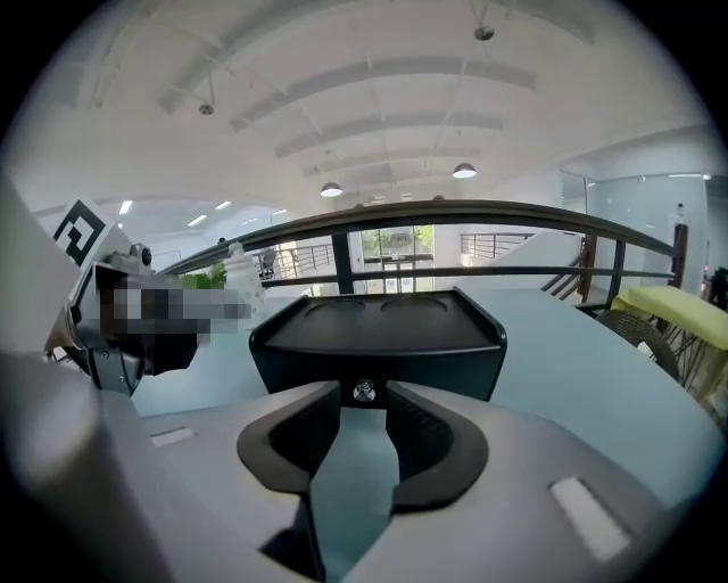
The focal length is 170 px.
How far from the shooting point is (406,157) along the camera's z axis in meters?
4.070

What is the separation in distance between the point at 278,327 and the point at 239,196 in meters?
4.741

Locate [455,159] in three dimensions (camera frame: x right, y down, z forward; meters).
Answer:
(2.739, -4.037, 3.984)

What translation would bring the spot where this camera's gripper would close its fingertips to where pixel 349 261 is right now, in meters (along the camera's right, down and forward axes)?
(-0.044, -0.184, 0.538)

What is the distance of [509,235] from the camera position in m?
3.185

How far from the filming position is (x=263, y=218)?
527.9 cm

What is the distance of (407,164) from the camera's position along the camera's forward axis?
4.549 m

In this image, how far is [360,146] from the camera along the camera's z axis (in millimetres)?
3664

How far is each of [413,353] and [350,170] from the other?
6143mm

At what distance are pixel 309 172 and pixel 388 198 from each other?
2972 millimetres

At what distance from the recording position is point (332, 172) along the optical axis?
4761mm

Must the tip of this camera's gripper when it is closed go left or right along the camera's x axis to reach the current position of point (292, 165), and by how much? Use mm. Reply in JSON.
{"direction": "left", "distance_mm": 2057}

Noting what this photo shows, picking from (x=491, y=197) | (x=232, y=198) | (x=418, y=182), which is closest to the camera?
(x=232, y=198)

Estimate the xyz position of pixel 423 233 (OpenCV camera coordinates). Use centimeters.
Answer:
(268.4, -275.2, 719.1)

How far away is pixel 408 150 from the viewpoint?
392.3 centimetres

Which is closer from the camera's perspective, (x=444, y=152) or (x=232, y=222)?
(x=444, y=152)

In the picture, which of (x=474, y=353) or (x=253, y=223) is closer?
(x=474, y=353)

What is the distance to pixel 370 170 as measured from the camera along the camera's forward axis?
4868mm

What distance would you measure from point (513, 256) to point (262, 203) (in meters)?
5.375

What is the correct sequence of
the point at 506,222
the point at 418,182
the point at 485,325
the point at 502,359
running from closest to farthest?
the point at 502,359 < the point at 485,325 < the point at 506,222 < the point at 418,182

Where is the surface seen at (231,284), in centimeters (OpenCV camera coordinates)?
(-30.5, -2.8, 34.4)

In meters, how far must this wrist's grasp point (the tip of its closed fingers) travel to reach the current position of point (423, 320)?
0.111

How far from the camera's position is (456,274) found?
0.574m

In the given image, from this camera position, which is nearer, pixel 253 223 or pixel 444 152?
pixel 444 152

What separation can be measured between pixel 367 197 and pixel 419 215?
664.6cm

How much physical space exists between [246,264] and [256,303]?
0.093 metres
